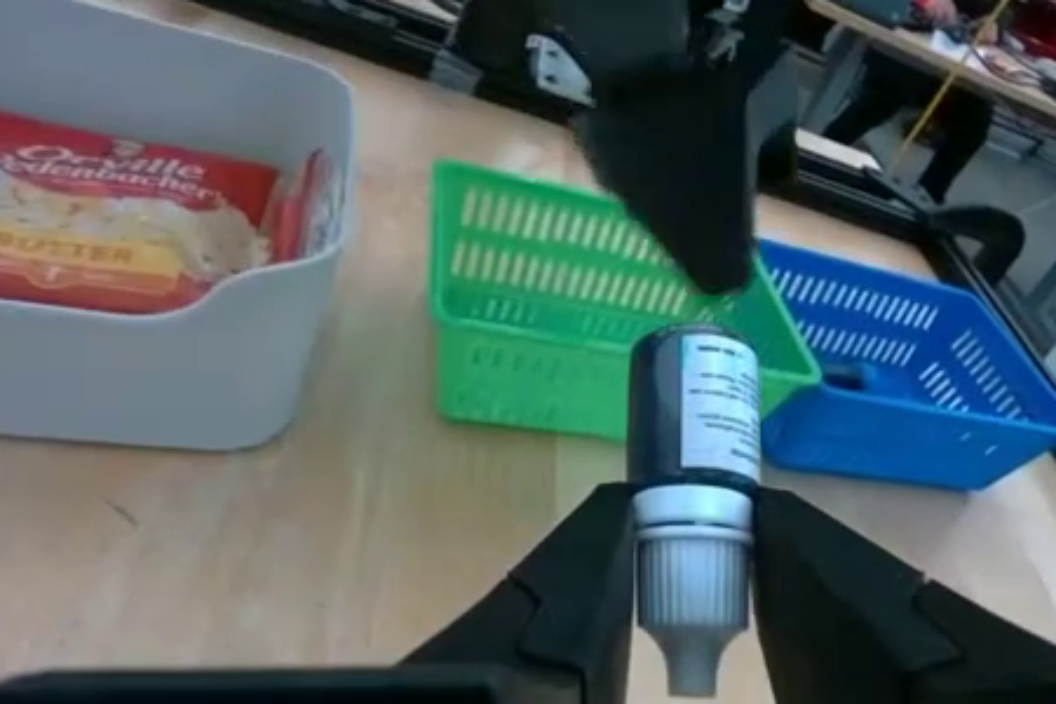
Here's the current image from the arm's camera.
Prompt: Need to know how long the small bottle is before moving on. Answer in m. A rough figure will do. Just the number.
Response: 0.05

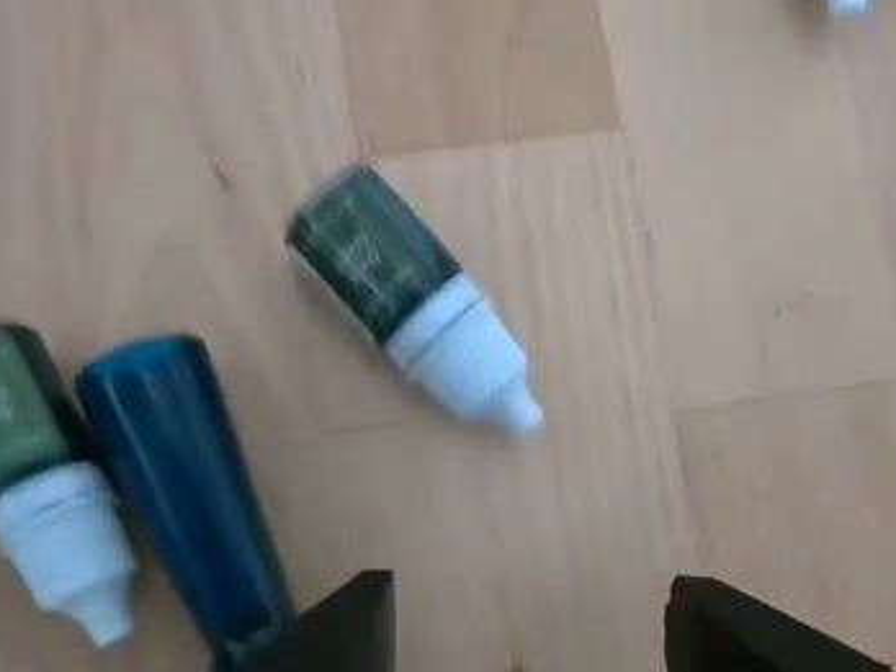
Prompt: Need to know how long the white cap seen at [63, 541] is before moving on. Answer in m. A rough figure will do. Just the number.
Response: 0.03

